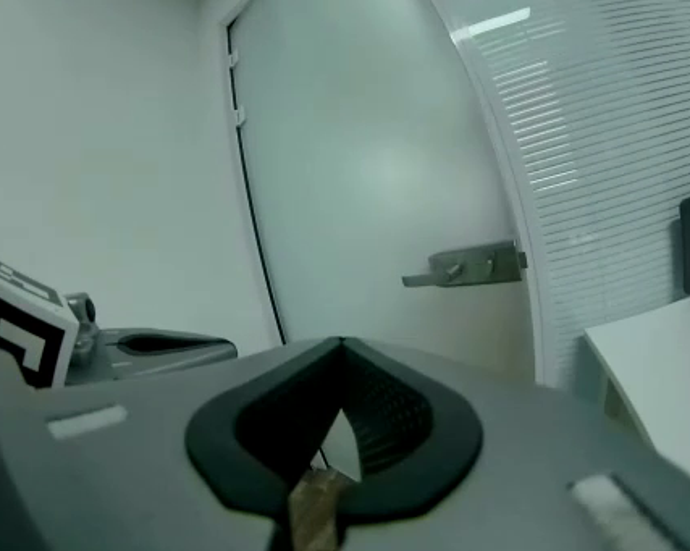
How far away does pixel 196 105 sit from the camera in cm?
92.6

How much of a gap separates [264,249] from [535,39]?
43.31 inches

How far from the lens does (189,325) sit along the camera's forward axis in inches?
34.95

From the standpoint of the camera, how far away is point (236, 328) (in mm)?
984

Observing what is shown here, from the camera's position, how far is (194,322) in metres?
0.91

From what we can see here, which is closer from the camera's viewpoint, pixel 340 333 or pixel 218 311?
pixel 340 333

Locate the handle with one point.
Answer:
(469,267)

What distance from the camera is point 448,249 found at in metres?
0.60

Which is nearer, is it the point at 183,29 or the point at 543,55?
the point at 543,55

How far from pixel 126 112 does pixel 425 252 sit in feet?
4.25

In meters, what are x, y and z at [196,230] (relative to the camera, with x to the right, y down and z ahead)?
(-0.639, -0.172, 0.938)

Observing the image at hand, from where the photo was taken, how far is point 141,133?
732 mm

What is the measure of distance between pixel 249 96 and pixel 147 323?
990 mm

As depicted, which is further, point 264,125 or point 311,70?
point 264,125

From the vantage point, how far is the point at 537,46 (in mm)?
331

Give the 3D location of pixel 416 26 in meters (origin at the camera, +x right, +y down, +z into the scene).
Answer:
(0.209, -0.682, 0.449)

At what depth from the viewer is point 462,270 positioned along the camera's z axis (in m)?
0.59

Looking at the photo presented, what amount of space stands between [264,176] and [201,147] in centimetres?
46.0
